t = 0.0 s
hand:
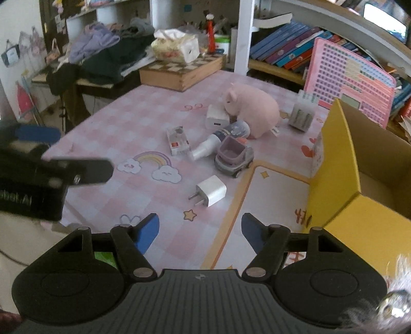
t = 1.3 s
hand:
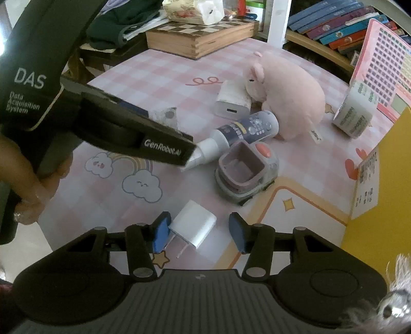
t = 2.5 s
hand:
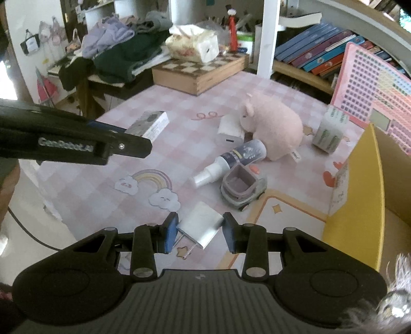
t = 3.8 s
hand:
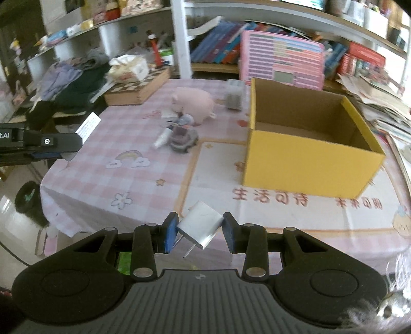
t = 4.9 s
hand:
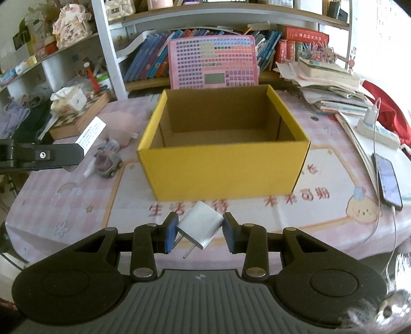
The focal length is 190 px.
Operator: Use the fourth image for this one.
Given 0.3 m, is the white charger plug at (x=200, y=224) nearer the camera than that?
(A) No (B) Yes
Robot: B
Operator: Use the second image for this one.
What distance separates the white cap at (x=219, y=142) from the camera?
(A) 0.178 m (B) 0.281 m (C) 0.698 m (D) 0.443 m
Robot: A
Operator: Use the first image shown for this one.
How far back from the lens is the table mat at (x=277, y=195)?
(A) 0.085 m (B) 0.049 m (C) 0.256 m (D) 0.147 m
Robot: C
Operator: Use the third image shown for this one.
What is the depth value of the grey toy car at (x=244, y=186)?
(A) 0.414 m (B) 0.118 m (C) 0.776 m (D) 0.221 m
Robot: D
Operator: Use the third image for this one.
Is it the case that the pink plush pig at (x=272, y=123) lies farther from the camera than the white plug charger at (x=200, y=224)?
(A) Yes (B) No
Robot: A
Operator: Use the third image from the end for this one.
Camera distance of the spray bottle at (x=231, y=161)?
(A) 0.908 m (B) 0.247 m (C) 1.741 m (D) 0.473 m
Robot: B
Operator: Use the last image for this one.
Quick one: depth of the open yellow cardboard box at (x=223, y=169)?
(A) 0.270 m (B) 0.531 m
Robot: A
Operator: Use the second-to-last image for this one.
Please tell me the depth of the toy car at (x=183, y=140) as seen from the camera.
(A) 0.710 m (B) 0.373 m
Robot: B
